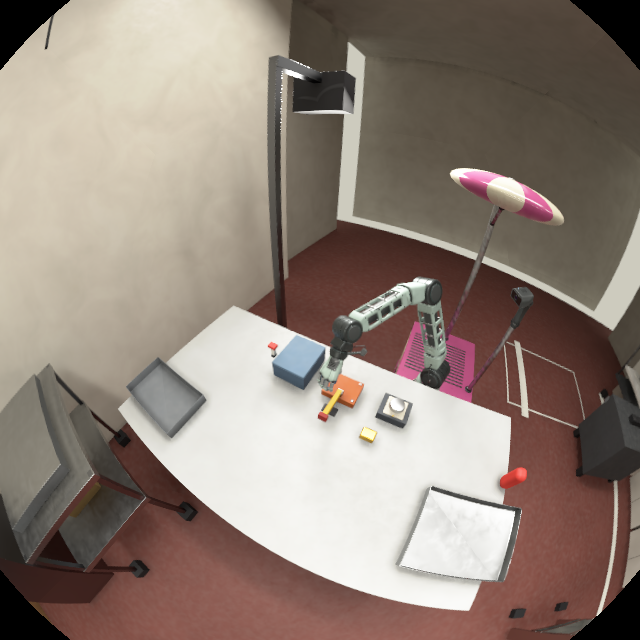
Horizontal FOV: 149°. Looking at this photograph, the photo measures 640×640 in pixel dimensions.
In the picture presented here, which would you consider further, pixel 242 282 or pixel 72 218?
pixel 242 282

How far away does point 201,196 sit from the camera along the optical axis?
161.6cm

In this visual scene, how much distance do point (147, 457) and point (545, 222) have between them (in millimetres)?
2785

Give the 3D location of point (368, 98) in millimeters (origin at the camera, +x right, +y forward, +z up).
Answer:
(1046, 3668, 4778)

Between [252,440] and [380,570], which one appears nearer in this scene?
[380,570]

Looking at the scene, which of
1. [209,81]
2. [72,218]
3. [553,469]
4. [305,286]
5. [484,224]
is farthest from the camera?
[484,224]

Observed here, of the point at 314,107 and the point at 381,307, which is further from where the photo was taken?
the point at 314,107

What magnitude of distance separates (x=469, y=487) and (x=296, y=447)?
71.6 centimetres

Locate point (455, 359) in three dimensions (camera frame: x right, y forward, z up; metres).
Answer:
(0.927, 1.483, -0.270)

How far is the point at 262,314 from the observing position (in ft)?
8.898

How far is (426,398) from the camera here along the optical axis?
39.68 inches

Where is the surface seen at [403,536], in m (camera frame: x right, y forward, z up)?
(0.284, 0.565, -0.736)

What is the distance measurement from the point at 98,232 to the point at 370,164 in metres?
5.346

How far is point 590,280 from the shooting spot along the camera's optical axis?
313.2cm

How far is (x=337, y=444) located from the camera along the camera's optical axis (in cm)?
85.0

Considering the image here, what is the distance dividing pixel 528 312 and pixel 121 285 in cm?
514.2

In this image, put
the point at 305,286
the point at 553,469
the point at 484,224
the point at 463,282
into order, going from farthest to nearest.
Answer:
the point at 484,224, the point at 463,282, the point at 305,286, the point at 553,469

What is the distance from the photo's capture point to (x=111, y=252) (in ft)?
3.699

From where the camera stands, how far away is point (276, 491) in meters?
0.698

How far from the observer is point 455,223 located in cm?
452.5

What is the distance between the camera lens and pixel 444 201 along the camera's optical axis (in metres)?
4.374

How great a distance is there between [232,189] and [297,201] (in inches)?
63.66

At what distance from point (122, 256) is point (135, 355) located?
789mm
